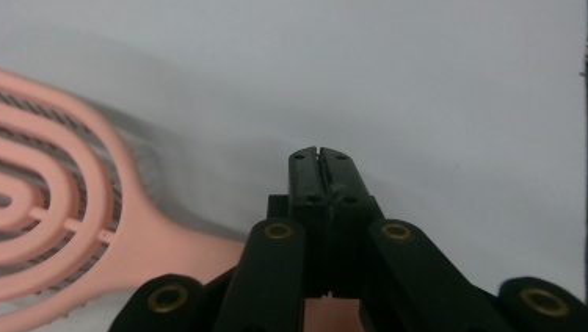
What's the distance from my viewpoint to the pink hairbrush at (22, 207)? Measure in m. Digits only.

0.097

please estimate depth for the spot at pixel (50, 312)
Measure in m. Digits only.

0.094

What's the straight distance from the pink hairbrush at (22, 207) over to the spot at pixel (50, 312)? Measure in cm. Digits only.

3.1

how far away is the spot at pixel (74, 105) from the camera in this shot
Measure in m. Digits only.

0.106

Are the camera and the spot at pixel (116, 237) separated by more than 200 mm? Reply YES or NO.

NO

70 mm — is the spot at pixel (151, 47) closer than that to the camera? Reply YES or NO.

NO

